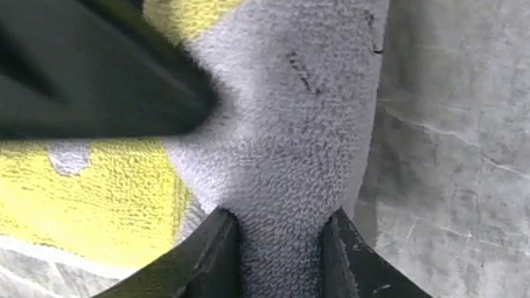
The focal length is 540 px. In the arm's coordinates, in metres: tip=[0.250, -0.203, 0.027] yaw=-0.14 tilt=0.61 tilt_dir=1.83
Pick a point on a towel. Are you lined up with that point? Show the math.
Towel: at (280, 8)
Going straight down, the gripper lands at: (286, 213)
Offset right in the image ≈ 0.003 m
Offset up in the image ≈ 0.057 m
Image right, in the arm's axes = (cos(yaw), sin(yaw)) = (cos(-0.14), sin(-0.14)) = (0.990, -0.140)
Image up, in the arm's axes = (-sin(yaw), cos(yaw)) = (0.140, 0.990)
Move = offset right × image right + offset up × image up = 0.003 × (0.990, -0.140) + 0.057 × (0.140, 0.990) = (0.011, 0.056) m
New position = tip + move = (0.250, -0.203) + (0.011, 0.056) = (0.261, -0.147) m
Length of the move = √(0.011² + 0.056²) = 0.057 m
Lined up (within 0.02 m)? 0.057 ≥ 0.02, so no
